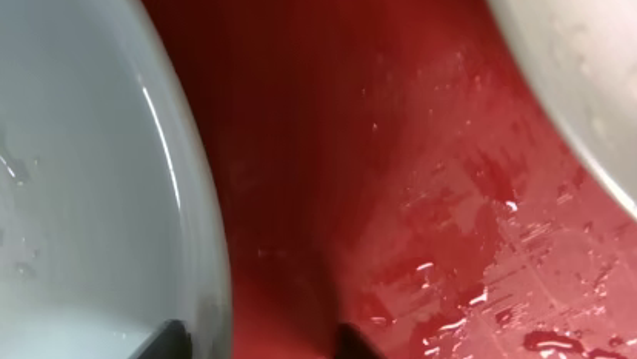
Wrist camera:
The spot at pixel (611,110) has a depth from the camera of 7.5 cm.
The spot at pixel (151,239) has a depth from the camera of 9.7 cm.
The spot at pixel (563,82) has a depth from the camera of 7.2 cm.
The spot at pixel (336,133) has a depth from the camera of 8.7 cm.
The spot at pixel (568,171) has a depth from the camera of 8.7 cm.
